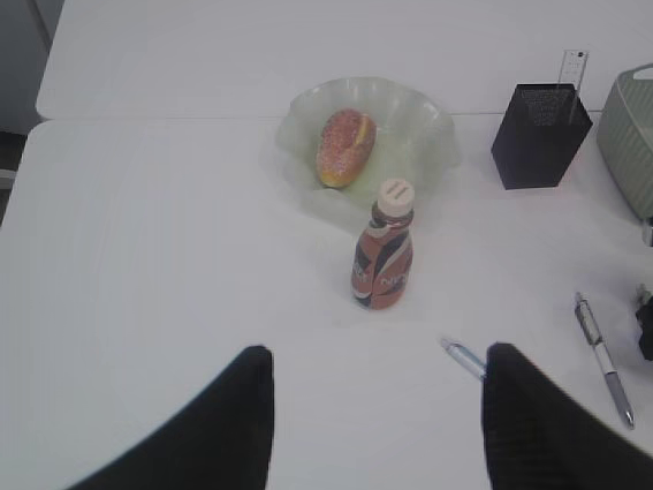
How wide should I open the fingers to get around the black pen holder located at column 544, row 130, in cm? About 9.2 centimeters, judging by the image.
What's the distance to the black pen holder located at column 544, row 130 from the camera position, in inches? Roughly 25.0 inches.
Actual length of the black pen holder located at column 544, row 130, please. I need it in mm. Roughly 130 millimeters at its longest.
